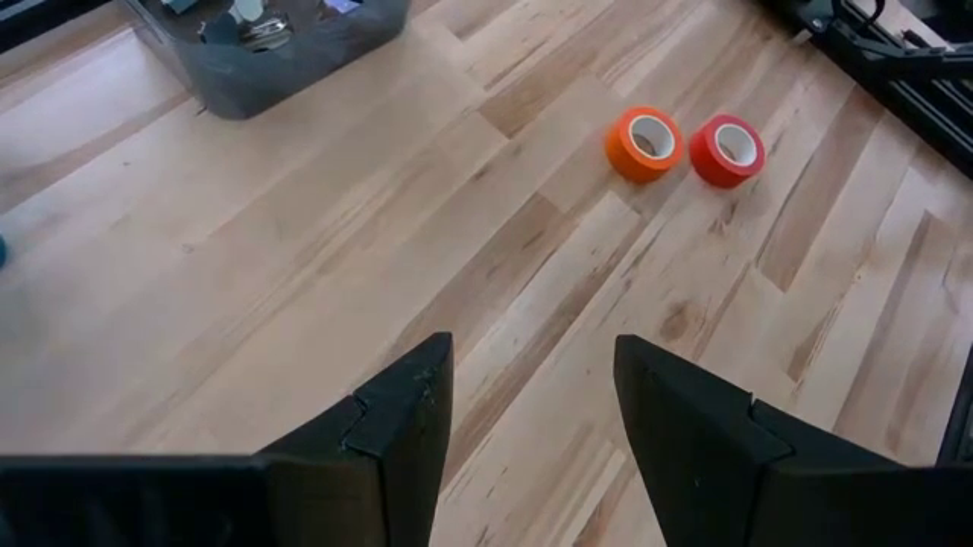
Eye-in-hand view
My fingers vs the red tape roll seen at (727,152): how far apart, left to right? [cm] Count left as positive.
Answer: -20.7
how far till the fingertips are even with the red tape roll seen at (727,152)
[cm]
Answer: 36.7
